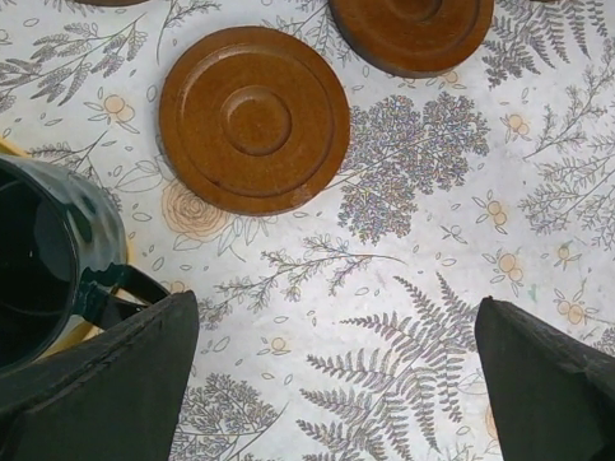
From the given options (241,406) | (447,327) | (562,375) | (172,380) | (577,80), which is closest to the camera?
(562,375)

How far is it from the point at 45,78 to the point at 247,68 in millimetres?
110

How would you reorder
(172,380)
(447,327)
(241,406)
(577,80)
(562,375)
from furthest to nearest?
1. (577,80)
2. (447,327)
3. (241,406)
4. (172,380)
5. (562,375)

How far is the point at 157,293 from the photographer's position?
27.2 centimetres

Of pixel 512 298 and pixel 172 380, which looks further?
pixel 512 298

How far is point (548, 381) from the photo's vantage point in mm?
95

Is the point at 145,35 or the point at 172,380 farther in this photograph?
the point at 145,35

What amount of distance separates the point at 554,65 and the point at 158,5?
260 mm

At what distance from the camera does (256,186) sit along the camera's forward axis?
0.318 m

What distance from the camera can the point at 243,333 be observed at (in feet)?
1.039

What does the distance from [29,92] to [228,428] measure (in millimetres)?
215

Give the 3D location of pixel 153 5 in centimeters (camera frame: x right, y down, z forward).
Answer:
(-8.9, -13.0, 32.5)

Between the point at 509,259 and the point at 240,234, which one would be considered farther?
the point at 509,259

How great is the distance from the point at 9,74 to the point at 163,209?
0.108 m

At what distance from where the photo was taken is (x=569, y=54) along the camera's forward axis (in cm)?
37.1

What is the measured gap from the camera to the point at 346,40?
34.1 centimetres

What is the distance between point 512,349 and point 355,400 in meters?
0.221

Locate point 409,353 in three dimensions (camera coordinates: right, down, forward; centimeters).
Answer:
(6.3, 7.6, 33.2)

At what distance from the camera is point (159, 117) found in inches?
12.22

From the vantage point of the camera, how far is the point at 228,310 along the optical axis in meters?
0.316

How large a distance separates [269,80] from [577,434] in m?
0.277

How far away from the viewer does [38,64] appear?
12.26 inches

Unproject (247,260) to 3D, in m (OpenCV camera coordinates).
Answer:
(-0.034, 0.018, 0.321)
